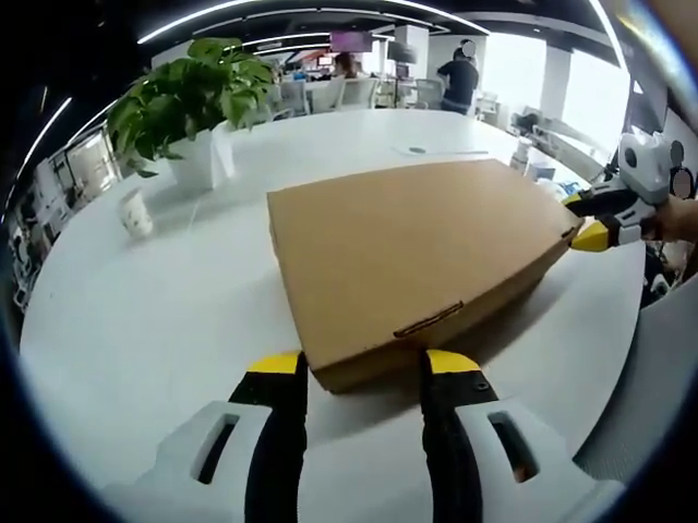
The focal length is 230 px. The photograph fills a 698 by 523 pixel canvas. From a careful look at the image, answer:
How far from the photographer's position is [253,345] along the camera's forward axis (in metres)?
0.182

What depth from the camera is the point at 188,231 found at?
0.301m

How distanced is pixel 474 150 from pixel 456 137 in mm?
113

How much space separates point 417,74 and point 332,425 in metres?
6.280

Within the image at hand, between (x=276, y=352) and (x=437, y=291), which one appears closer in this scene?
(x=437, y=291)

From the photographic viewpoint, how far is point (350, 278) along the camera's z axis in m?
0.120

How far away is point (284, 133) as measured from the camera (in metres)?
0.648

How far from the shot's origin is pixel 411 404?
0.484ft

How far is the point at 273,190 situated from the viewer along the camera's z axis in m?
0.373

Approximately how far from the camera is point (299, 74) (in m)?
4.136

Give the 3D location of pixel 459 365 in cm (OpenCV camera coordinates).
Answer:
(4.4, 4.9, 8.5)

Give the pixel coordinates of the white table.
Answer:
[142, 327]

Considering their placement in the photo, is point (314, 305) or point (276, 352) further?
point (276, 352)

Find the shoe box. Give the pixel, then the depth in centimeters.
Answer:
(420, 256), 13.0 centimeters

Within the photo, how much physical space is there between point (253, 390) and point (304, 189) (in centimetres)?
15.3

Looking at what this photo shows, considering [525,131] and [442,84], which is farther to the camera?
[525,131]

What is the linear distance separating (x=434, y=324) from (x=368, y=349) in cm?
3.4

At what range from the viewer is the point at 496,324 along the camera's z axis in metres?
0.193

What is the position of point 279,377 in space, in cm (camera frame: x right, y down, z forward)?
(-3.3, 5.2, 8.2)
